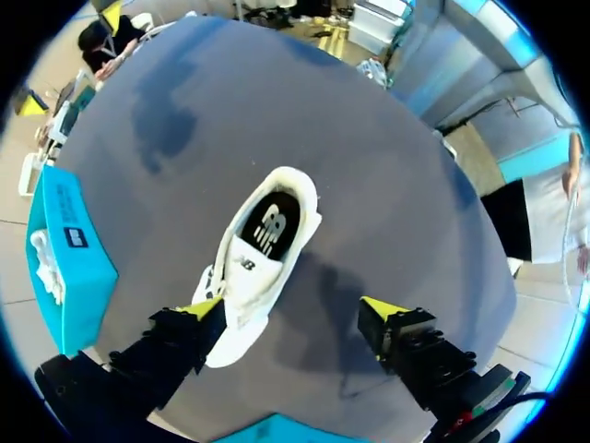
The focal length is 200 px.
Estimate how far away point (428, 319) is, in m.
0.061
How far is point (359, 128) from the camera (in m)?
0.296
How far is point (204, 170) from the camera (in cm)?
27.9
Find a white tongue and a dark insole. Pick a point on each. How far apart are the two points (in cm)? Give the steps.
White tongue: at (251, 271), depth ≈ 17.6 cm
Dark insole: at (271, 226), depth ≈ 23.5 cm
Gap across the image ≈ 4.4 cm
Depth gap = 23.5 - 17.6 = 5.9 cm
Straight-line distance = √(gap across the image² + depth gap²) = √(4.4² + 5.9²) = 7.4 cm
